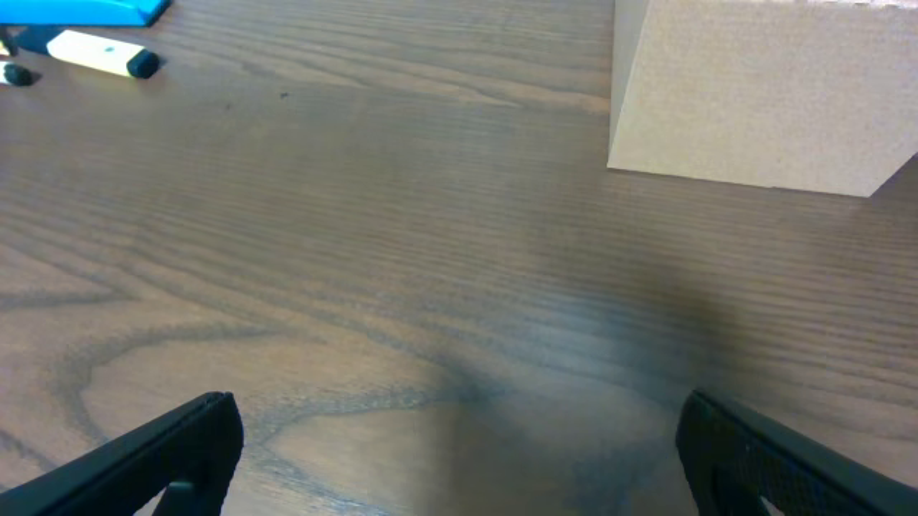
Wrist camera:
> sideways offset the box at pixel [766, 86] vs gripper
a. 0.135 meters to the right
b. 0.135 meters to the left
a
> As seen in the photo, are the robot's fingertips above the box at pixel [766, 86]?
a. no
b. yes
a
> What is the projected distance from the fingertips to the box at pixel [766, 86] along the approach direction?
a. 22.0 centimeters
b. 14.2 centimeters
b
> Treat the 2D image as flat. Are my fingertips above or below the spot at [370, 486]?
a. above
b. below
a
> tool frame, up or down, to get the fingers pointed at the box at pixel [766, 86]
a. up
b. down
a
